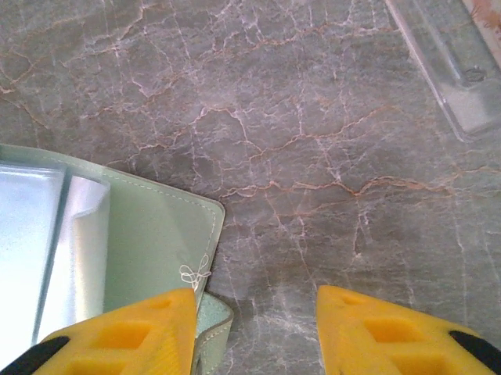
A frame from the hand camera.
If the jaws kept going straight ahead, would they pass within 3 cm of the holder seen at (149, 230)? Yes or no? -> No
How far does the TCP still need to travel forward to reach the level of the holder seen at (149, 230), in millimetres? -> Approximately 51 mm
